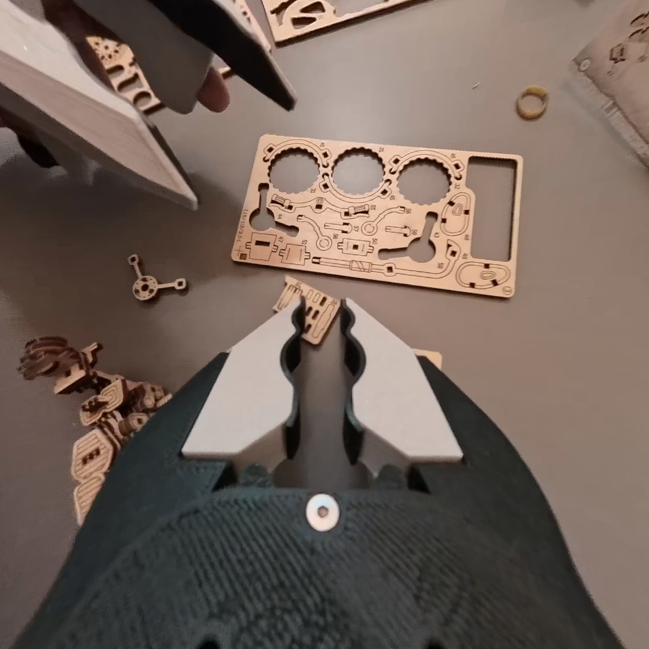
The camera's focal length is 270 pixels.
estimated depth of the partly built wooden model located at column 95, row 414 (cm):
12.9
range the punched wooden sheet located at column 379, row 224 to the partly built wooden model located at column 95, row 414 (cm):
17.9
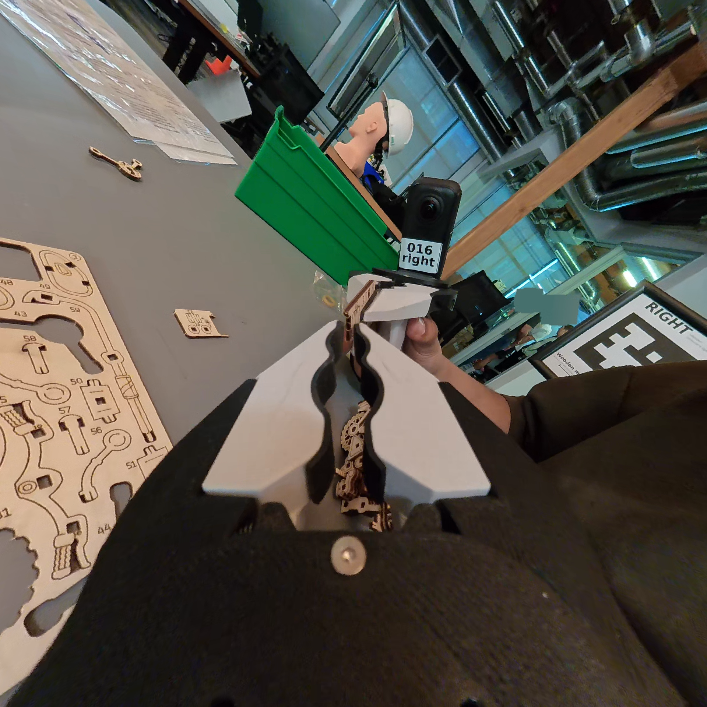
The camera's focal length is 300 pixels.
estimated depth of the grey table located at column 172, row 248 (cm):
22.6
range the grey table located at column 172, row 248 to the green bin located at column 306, row 206 (cm):
21.8
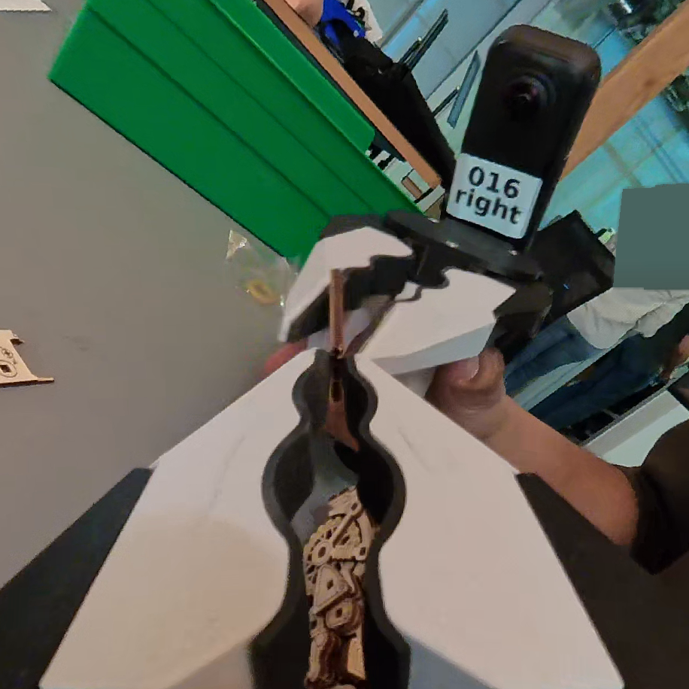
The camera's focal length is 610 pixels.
estimated depth of the spot at pixel column 291, row 393 (cm):
11.5
range the spot at pixel column 497, row 432 to the green bin located at column 218, row 100 (cm):
27.5
